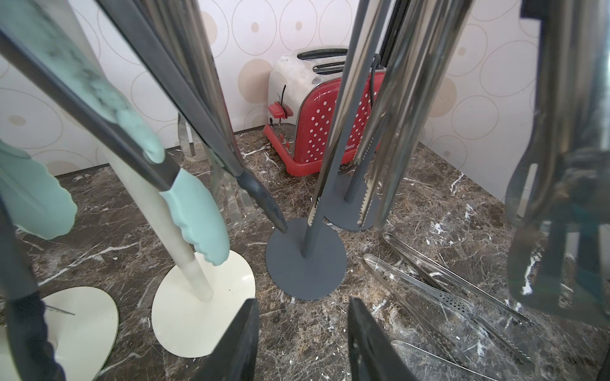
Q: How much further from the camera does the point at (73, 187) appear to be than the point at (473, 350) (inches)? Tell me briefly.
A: 4.0 in farther.
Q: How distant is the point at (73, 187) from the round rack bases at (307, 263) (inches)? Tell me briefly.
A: Best guess: 18.3 in.
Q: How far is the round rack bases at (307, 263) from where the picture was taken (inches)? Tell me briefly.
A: 14.1 in or so.
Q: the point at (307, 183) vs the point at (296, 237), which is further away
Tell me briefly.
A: It's the point at (307, 183).
